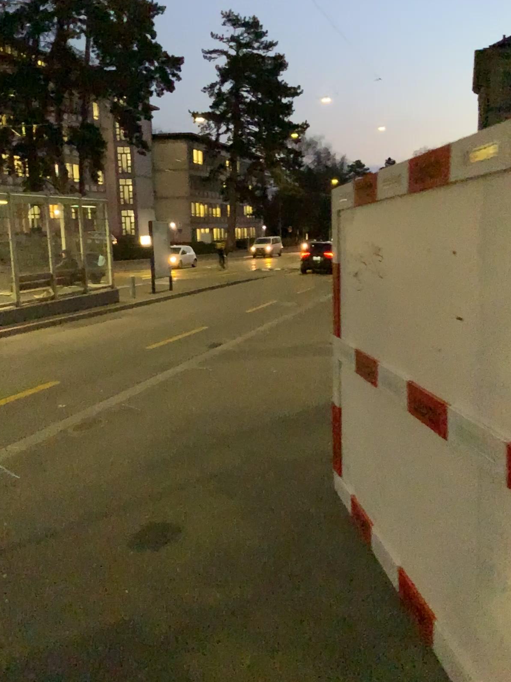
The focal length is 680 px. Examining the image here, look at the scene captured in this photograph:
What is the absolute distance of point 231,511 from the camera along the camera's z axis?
14.8 feet

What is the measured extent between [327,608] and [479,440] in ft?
4.48

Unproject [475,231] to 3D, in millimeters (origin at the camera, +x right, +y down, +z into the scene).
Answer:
(763, -379, 2361)

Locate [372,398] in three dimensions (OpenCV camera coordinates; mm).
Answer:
(657, 323, 3815)

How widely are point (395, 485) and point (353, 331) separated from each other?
3.27 feet

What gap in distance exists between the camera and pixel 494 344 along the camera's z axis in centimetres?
226

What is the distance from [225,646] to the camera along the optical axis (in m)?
3.04

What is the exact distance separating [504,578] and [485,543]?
0.53 ft

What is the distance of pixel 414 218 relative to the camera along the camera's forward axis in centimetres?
302

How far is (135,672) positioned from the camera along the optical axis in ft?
9.46

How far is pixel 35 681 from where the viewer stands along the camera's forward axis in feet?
9.33

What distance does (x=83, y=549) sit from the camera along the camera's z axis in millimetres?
3999

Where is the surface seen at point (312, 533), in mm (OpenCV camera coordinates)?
(342, 1170, 4145)

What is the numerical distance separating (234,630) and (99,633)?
629mm

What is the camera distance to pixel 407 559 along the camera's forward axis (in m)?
3.28

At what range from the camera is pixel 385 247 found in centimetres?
349
